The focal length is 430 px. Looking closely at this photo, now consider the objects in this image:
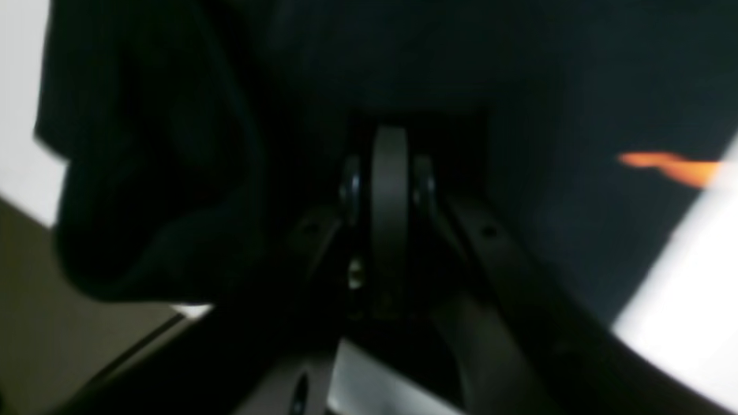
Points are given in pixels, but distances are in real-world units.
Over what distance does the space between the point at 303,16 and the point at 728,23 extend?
0.125m

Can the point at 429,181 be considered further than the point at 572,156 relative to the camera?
No

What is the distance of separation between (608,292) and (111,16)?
0.198 m

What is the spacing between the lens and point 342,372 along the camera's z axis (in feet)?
0.643

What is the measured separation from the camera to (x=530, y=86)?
0.131 meters

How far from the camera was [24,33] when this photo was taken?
0.642 feet

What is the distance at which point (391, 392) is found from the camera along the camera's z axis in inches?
7.55

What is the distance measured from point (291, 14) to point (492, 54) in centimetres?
6.7

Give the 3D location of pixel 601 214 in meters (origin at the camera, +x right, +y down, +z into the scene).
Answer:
(0.077, 0.002, 0.139)

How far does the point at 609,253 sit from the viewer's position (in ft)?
0.466

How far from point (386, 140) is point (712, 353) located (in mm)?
142

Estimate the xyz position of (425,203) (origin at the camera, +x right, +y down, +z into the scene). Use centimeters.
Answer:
(1.2, -0.1, 9.3)

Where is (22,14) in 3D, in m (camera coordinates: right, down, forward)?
(-0.149, -0.083, 0.193)

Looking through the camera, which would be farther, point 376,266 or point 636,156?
point 636,156

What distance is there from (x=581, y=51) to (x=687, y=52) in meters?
0.029

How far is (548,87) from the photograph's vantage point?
0.426 feet

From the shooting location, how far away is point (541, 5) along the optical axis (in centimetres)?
12.3

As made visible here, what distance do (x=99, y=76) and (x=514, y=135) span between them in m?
0.149

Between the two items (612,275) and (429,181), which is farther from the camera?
(612,275)

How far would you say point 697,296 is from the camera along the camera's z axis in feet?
0.466

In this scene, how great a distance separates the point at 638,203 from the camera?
13.6 cm
